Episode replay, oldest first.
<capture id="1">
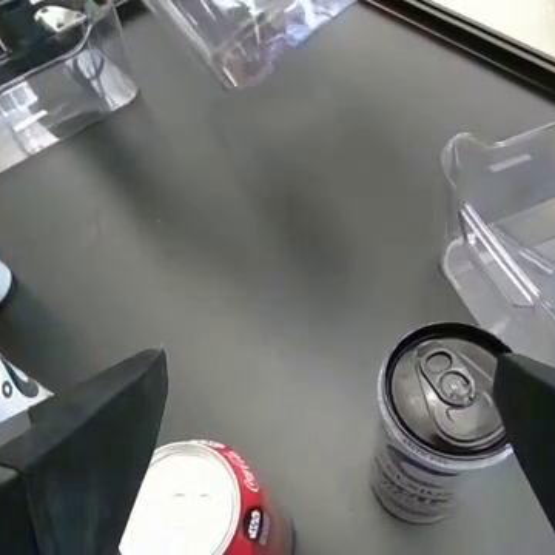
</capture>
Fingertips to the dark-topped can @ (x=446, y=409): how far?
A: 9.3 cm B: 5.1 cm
A: 9.3 cm

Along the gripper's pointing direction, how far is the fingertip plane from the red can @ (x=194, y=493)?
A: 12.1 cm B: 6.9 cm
B: 6.9 cm

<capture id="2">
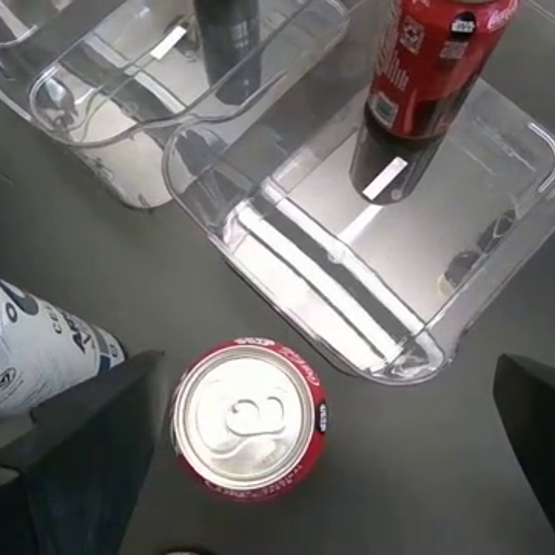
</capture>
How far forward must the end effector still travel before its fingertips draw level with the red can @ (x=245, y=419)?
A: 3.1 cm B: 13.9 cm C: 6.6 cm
C: 6.6 cm

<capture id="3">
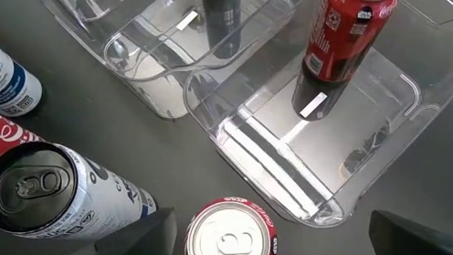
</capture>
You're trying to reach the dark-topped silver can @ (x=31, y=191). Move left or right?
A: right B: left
B: left

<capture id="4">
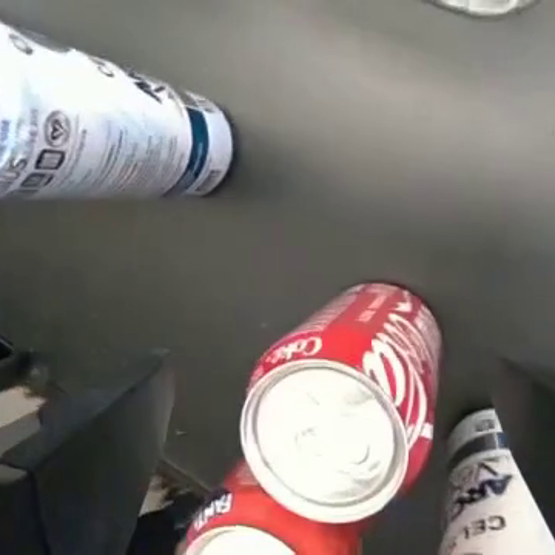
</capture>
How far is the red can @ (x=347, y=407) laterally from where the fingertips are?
Right: 0.7 cm.

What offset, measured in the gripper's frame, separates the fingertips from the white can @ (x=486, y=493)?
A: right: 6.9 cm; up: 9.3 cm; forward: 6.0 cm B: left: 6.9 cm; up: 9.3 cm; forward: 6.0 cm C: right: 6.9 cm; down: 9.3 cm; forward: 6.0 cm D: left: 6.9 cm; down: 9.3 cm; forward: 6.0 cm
C: right: 6.9 cm; down: 9.3 cm; forward: 6.0 cm

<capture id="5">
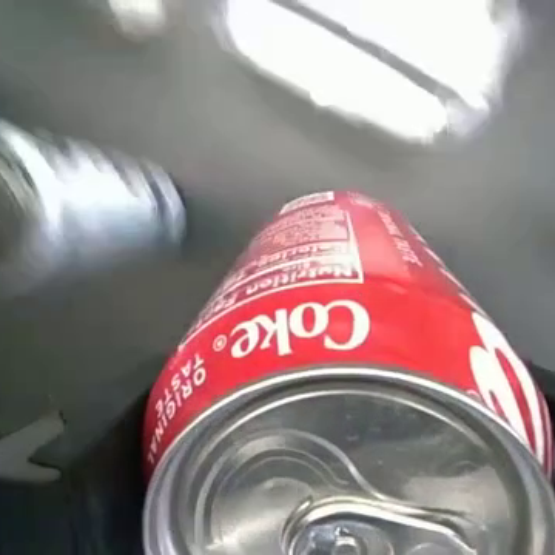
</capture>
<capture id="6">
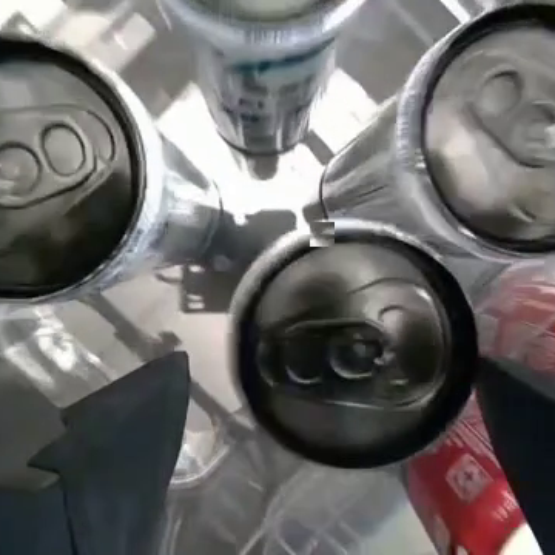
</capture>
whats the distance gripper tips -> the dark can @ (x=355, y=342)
0.9 cm.

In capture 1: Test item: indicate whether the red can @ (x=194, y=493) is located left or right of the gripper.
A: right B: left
B: left

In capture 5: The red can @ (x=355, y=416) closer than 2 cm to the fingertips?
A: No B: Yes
A: No

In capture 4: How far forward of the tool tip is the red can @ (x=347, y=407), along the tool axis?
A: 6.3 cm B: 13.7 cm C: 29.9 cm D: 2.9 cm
D: 2.9 cm

